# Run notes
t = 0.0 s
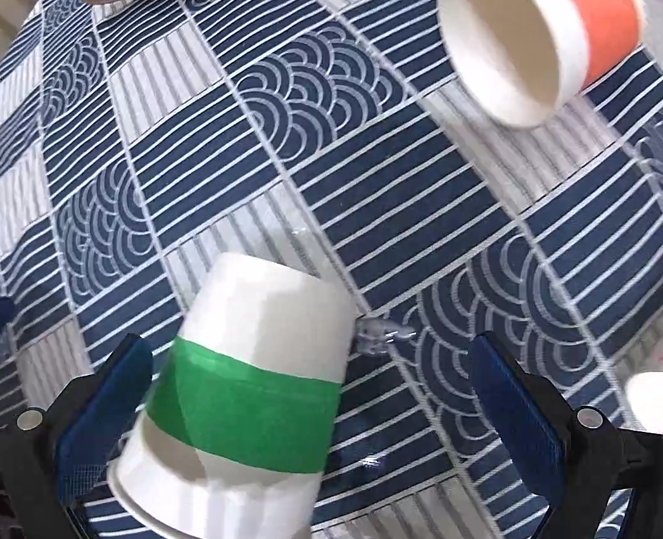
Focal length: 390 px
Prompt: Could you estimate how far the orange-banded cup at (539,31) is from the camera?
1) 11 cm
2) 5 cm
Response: 1

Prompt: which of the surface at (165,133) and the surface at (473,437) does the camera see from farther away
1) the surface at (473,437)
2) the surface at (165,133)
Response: 2

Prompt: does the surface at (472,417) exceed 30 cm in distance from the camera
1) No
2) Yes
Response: 1

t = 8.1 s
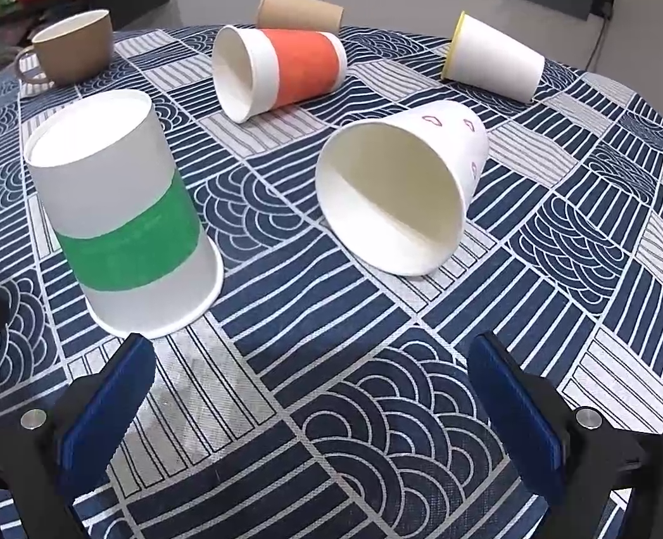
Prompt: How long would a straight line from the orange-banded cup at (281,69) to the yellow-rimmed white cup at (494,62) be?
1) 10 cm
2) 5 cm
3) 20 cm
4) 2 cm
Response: 3

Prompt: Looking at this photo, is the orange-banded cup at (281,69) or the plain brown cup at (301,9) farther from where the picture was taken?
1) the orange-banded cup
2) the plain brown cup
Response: 2

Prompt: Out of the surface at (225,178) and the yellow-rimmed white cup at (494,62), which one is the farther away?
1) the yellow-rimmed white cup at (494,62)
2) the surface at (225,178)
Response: 1

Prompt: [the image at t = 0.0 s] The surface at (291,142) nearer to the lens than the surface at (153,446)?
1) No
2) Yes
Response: 1

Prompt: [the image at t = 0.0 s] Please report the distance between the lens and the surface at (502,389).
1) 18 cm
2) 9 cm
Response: 2

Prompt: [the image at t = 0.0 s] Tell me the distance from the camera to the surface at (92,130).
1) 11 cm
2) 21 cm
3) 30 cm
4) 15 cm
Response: 2

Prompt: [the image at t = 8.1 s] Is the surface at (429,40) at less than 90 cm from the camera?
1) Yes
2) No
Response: 1

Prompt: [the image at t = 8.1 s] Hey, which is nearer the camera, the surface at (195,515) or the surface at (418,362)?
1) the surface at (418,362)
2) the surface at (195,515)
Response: 2

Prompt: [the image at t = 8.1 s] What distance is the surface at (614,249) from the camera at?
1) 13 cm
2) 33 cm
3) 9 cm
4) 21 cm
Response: 4

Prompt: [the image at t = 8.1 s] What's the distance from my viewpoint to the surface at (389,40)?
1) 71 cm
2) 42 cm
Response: 2

